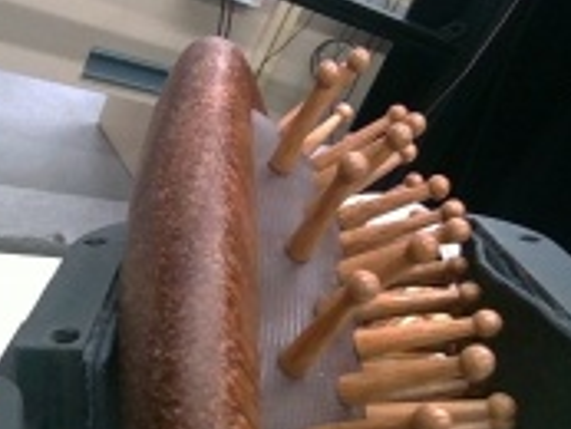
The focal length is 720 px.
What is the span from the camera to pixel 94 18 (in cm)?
131.4

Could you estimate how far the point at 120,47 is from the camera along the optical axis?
1.378 m

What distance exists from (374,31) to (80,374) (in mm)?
1223

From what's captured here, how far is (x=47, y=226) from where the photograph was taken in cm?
149.4

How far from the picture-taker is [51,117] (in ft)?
6.327

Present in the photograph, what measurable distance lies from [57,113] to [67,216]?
0.526 metres

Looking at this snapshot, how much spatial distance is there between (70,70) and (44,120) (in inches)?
23.37

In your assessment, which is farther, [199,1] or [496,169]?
[496,169]

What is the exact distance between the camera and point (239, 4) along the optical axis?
1432 mm

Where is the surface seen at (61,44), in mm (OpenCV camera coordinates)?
(-421, -317, 1317)

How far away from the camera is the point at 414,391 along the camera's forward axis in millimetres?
92

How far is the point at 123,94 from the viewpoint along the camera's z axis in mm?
1446

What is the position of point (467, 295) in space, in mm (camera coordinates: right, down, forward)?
(25, 11, 101)

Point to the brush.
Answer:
(189,334)

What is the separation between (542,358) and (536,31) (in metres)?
1.387

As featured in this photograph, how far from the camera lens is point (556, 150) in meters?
1.440
